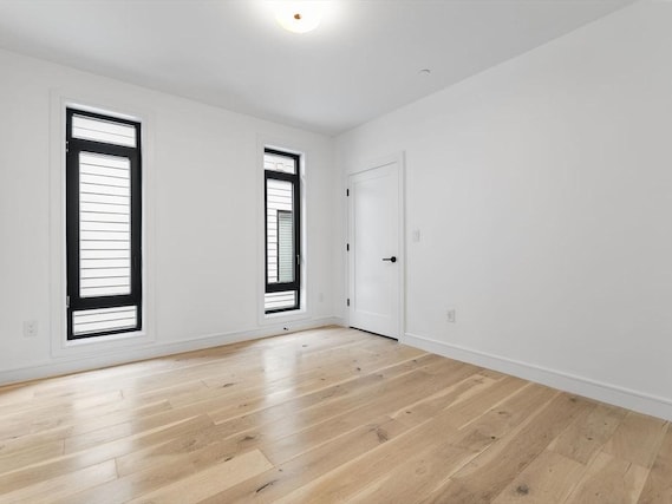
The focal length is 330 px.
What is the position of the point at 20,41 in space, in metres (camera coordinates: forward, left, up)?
(2.57, 2.39, 1.59)

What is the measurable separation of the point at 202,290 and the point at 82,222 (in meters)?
1.23

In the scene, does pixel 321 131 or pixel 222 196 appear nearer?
pixel 222 196

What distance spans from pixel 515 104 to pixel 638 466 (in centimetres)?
255

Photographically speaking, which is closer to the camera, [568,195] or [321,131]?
[568,195]

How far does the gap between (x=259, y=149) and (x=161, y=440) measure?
3131mm

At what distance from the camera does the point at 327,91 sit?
3361mm

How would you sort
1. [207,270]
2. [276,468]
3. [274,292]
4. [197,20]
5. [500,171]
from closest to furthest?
[276,468]
[197,20]
[500,171]
[207,270]
[274,292]

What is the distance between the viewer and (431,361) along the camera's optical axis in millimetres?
3119

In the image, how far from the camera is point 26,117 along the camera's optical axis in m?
2.74

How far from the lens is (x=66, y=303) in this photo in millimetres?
2931

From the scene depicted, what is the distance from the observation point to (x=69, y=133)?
300 centimetres

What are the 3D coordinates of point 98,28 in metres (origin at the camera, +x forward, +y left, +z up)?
(2.42, 1.70, 1.60)

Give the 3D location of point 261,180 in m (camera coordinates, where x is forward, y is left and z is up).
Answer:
(4.02, 0.89, 0.86)

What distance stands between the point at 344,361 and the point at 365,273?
4.60 ft

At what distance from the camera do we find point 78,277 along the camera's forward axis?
302cm

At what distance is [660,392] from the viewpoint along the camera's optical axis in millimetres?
2050

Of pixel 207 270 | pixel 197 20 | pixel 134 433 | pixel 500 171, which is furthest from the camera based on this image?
pixel 207 270

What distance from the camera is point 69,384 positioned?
8.70 ft

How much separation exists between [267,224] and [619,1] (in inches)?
145

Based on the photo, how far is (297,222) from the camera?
4515mm

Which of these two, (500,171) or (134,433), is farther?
(500,171)

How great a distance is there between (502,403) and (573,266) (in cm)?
112
